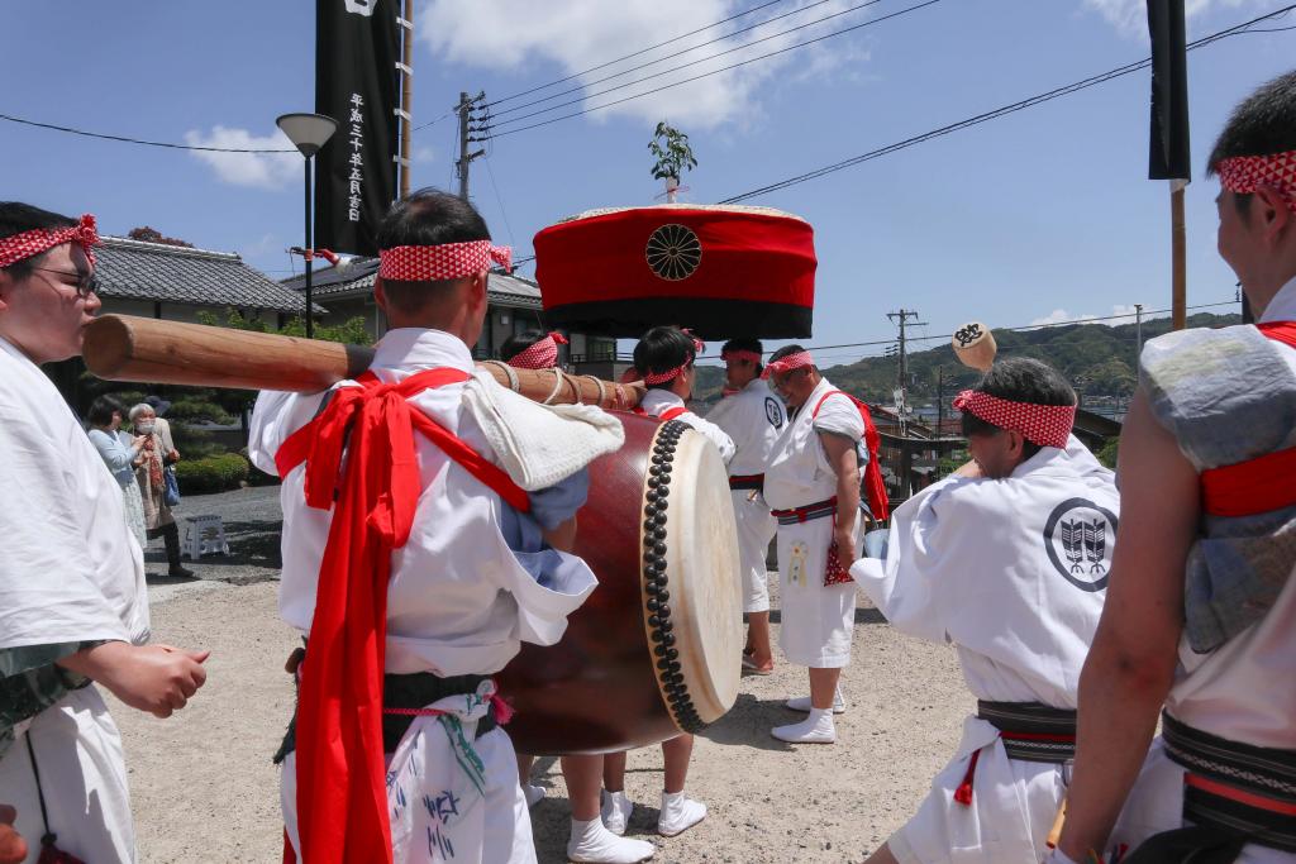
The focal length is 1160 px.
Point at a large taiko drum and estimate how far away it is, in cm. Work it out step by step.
Pixel: (641, 606)
Edge pixels: (594, 752), (697, 433)
Size in the image = sqrt((697 - 594)**2 + (752 - 433)**2) = 335 px
Real size ~ 85.3 cm
Distance from the camera = focal length * real size / size in the image = 1160 * 85.3 / 335 = 295.4 cm
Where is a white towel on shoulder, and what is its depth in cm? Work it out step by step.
Pixel: (539, 433)
Edge pixels: (465, 404), (613, 452)
Size in the image = sqrt((613 - 465)**2 + (452 - 404)**2) = 156 px
Real size ~ 35.1 cm
Distance from the camera = focal length * real size / size in the image = 1160 * 35.1 / 156 = 261.0 cm
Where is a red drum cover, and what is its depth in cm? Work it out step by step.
Pixel: (680, 272)
Edge pixels: (537, 270), (811, 272)
Size in the image = sqrt((811 - 537)**2 + (272 - 270)**2) = 274 px
Real size ~ 115.1 cm
Distance from the camera = focal length * real size / size in the image = 1160 * 115.1 / 274 = 487.3 cm
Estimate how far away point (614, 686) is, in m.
2.908
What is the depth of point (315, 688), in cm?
251.7
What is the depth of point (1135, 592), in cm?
213.9
